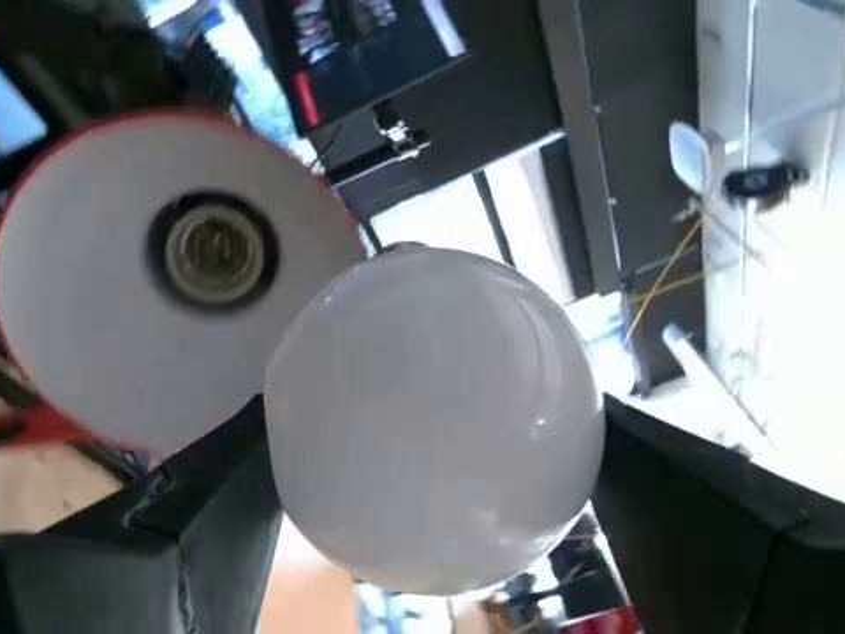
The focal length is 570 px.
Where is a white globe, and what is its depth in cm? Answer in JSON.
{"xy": [433, 402], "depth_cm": 8.3}
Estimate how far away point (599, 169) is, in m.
3.713
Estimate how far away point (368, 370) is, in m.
0.084
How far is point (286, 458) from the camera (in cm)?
8.7
